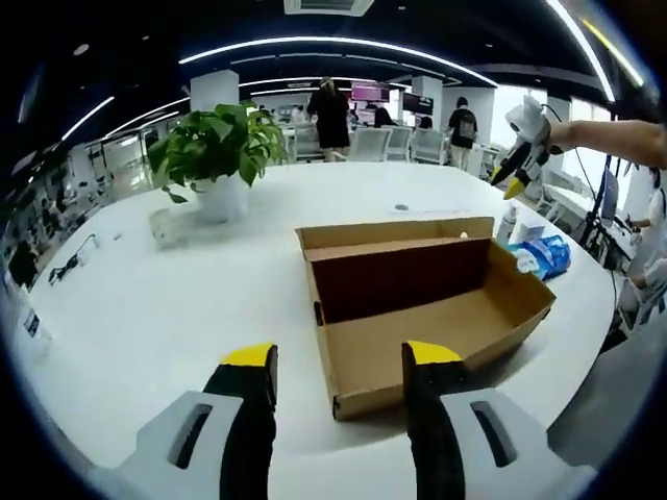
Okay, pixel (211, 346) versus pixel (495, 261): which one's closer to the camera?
Pixel (211, 346).

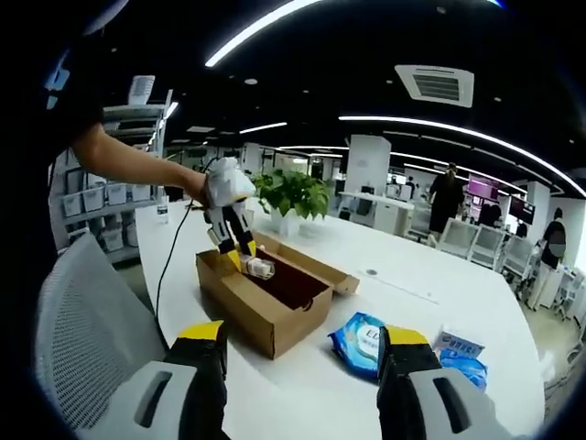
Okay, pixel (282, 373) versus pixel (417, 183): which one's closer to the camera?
Pixel (282, 373).

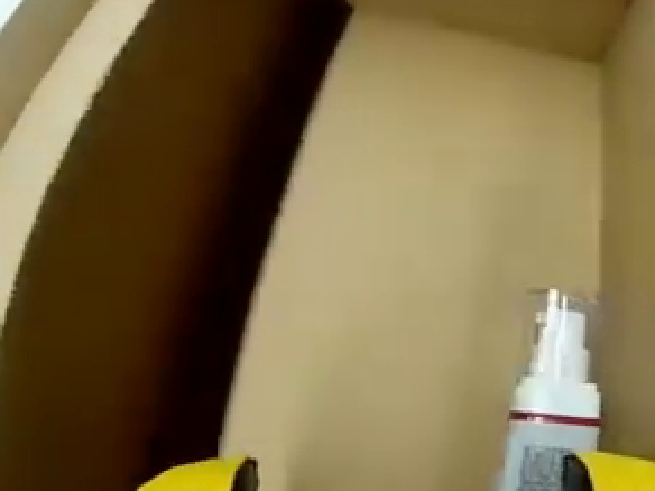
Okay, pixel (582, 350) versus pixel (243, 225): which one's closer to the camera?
Pixel (582, 350).

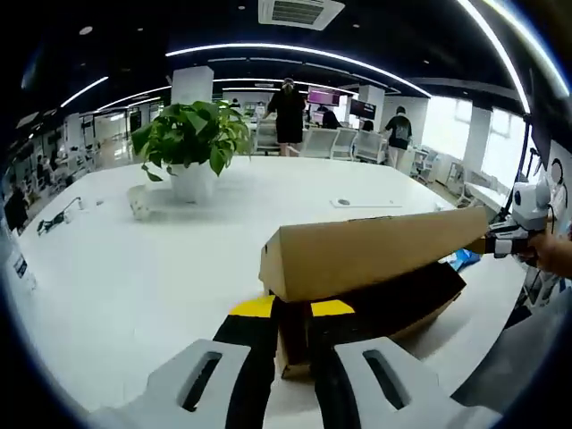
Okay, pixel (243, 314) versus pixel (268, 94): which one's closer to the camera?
Pixel (243, 314).

